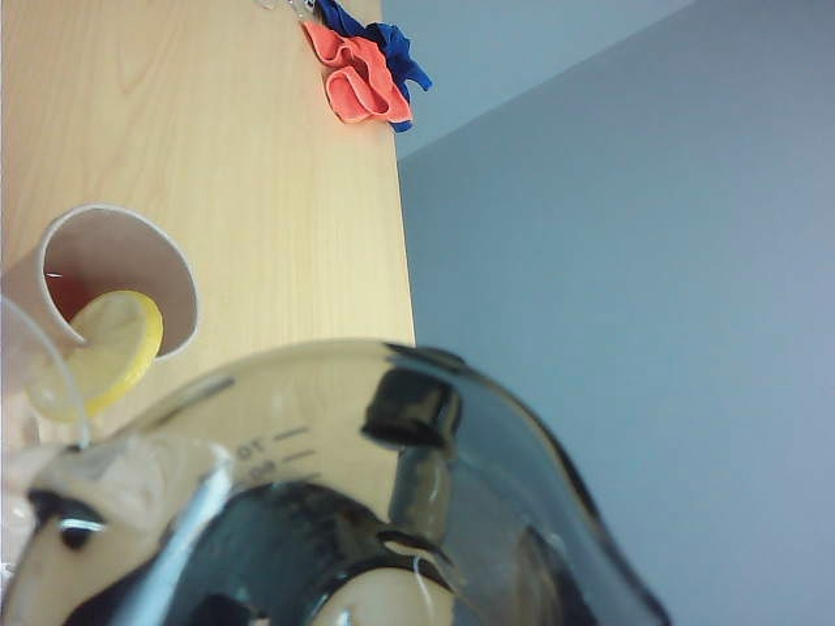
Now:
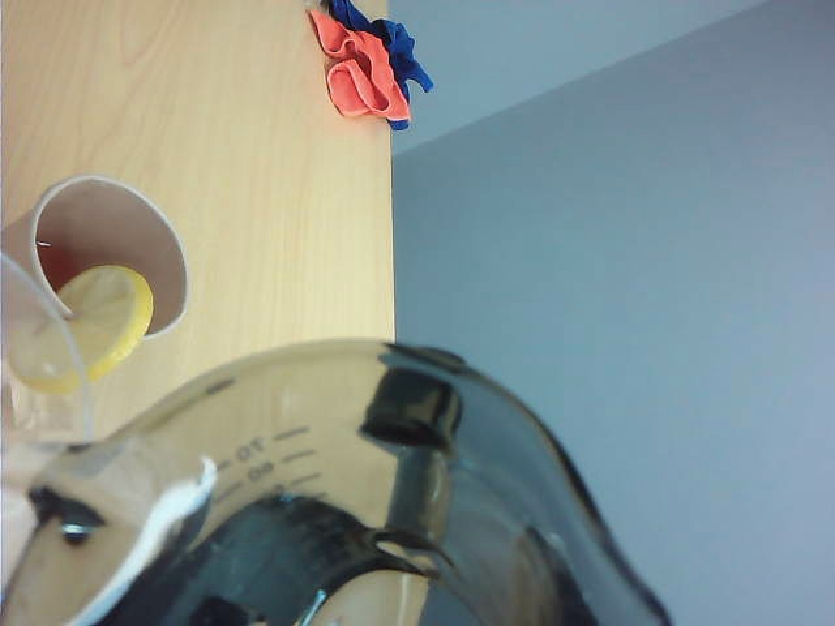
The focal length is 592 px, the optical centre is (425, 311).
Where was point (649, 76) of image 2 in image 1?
[652, 53]
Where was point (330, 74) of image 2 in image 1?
[328, 83]
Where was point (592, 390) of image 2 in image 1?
[621, 375]
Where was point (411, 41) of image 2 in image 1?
[407, 41]
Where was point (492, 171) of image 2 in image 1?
[501, 164]
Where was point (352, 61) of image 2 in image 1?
[349, 68]
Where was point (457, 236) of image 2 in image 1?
[471, 232]
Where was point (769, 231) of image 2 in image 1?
[789, 199]
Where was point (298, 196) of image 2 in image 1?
[305, 206]
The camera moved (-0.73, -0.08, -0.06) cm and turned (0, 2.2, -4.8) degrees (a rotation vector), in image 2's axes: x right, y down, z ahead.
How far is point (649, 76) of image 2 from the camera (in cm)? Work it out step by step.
In image 1: (652, 53)
Lens distortion: small
With the camera's turn undone = (652, 53) rotated by (0, -2.2, 4.8) degrees = (647, 75)
Shift in x = 647 - 649 = -2 px, too small to triangulate
Depth ≈ 196.4 cm
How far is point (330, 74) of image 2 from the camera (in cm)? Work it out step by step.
In image 1: (328, 83)
Lens distortion: small
With the camera's turn undone = (328, 83) rotated by (0, -2.2, 4.8) degrees = (324, 73)
Shift in x = 324 - 330 = -6 px, too small to triangulate
Depth ≈ 70.9 cm
